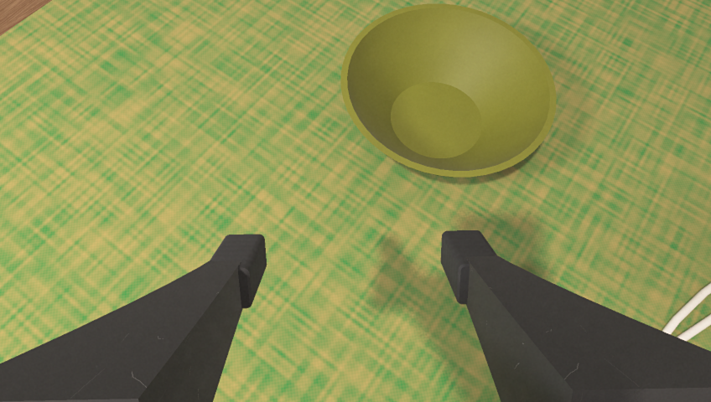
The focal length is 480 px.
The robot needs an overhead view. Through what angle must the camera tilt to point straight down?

25°.

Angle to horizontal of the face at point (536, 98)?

55°.

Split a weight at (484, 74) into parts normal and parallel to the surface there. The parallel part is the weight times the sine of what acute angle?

49°.

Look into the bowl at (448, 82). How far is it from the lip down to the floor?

1.8 inches.

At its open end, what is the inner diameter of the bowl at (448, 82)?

5.9 inches.

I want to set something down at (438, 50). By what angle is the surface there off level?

49°.

